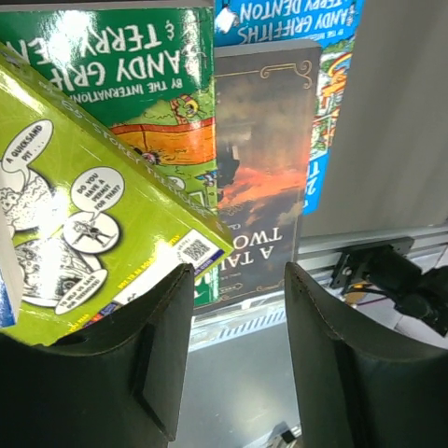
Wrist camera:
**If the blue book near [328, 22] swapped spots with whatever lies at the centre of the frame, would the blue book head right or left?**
left

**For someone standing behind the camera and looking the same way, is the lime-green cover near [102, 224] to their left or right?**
left

